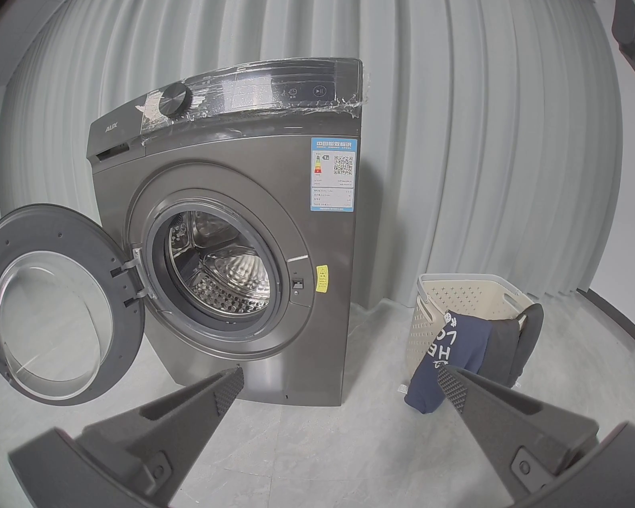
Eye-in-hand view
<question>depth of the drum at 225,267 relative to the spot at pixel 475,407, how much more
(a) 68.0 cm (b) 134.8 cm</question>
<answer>(a) 68.0 cm</answer>
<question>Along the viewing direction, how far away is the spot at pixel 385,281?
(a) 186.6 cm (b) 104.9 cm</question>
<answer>(b) 104.9 cm</answer>
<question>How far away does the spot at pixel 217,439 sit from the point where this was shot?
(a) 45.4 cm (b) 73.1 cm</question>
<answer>(a) 45.4 cm</answer>
